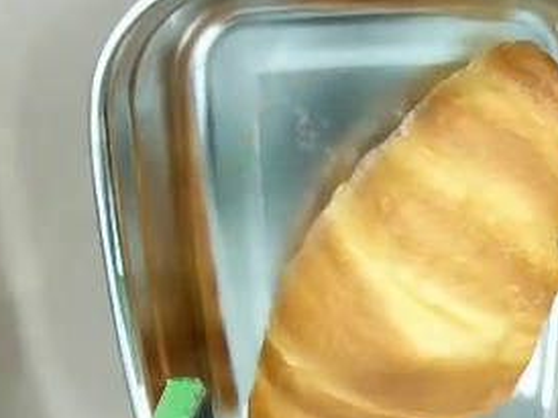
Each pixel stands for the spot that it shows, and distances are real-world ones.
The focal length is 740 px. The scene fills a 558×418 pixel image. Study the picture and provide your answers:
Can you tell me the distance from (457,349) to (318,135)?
0.069 meters

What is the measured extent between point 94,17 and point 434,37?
0.092 m

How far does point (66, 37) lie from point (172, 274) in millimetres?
71

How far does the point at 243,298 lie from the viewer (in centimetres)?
21.5

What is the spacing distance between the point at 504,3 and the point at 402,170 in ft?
0.176

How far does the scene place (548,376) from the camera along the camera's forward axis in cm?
21.4

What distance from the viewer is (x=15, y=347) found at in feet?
0.745

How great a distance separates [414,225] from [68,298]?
11.4 centimetres

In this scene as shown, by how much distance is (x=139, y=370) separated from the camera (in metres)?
0.162

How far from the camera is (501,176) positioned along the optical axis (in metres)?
0.159

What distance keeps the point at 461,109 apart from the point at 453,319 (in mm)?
48

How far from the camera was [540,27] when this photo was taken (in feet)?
0.601

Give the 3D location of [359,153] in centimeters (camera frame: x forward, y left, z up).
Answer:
(19.9, -2.2, 1.5)

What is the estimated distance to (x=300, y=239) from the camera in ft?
0.684

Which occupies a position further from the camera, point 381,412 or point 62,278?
point 62,278

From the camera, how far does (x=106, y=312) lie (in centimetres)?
22.1

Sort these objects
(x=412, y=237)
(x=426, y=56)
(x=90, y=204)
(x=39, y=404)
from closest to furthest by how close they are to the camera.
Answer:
(x=412, y=237), (x=426, y=56), (x=90, y=204), (x=39, y=404)

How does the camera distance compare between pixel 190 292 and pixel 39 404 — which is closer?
pixel 190 292

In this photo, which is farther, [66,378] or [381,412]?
[66,378]

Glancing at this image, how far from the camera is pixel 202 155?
0.199 m

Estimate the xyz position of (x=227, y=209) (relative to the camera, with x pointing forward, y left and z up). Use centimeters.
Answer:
(20.5, 1.5, 0.0)

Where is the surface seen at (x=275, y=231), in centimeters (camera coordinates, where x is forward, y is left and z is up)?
(20.8, 0.1, -0.6)

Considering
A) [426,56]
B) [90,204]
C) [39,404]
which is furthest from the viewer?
[39,404]
